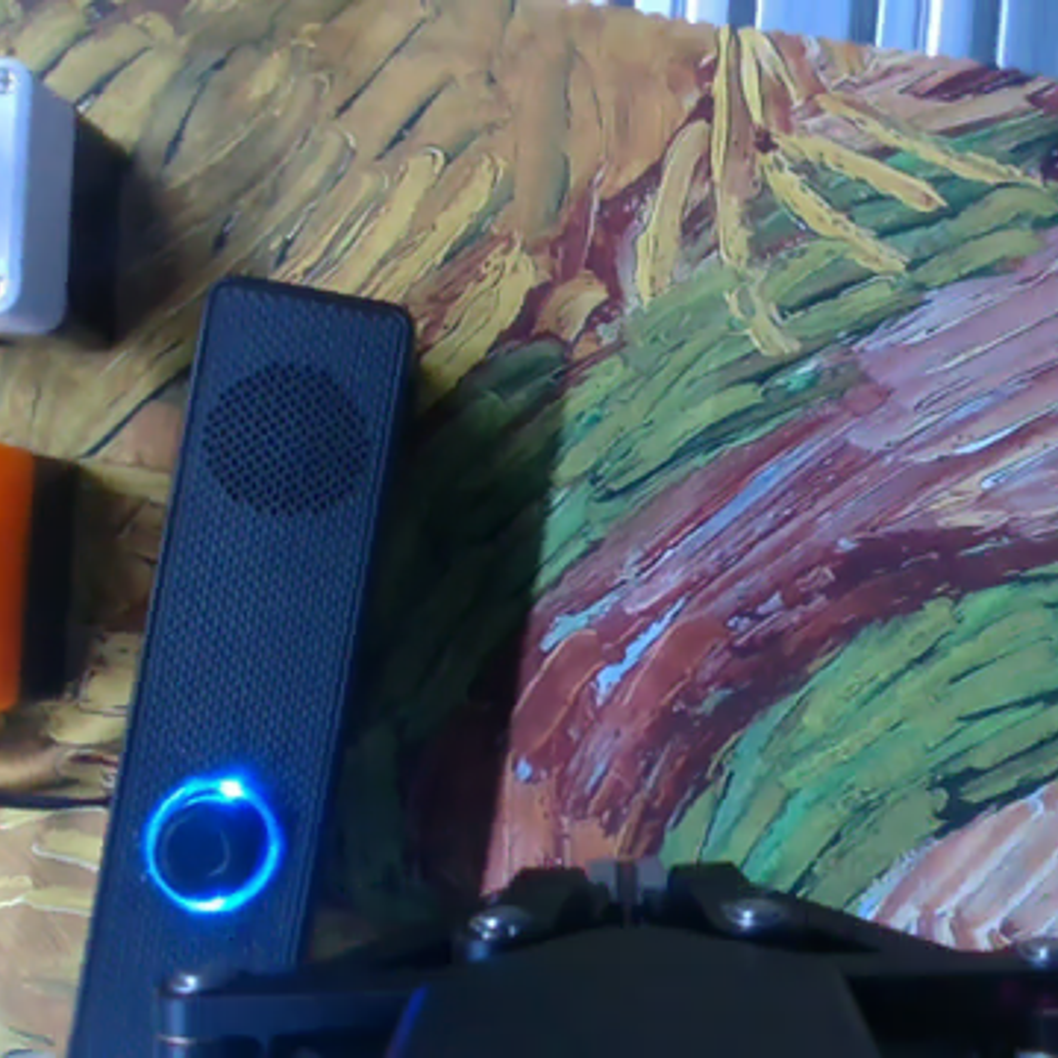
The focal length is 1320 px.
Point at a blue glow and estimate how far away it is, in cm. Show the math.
Location: (216, 789)
Edges: (166, 797), (259, 891)
Size in pixels = √((259 − 166)² + (891 − 797)²) = 132 px
True size ≈ 3.6 cm
Depth = focal length × true size / size in pixels = 1320 × 3.6 / 132 = 36.0 cm
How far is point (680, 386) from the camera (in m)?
0.42
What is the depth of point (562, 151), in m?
0.43
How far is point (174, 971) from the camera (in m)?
0.36
